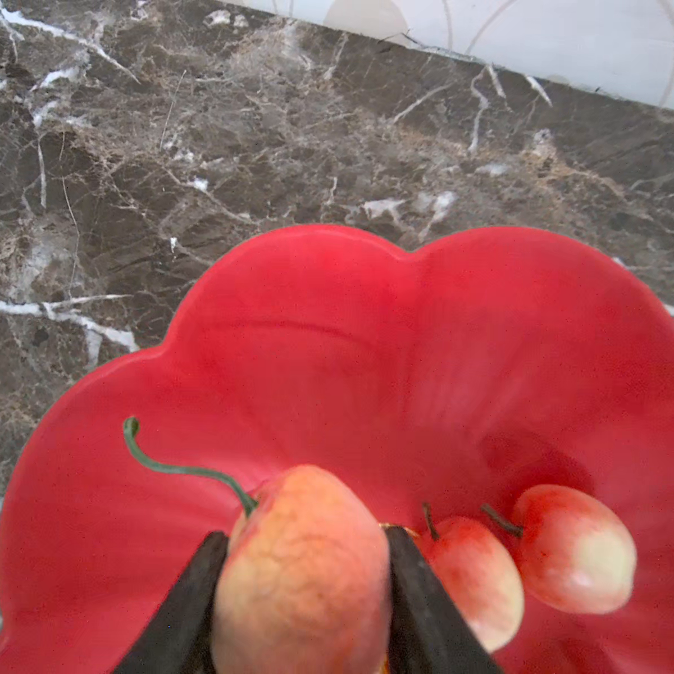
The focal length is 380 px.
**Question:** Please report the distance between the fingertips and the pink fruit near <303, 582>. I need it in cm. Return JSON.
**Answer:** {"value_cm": 2.8}

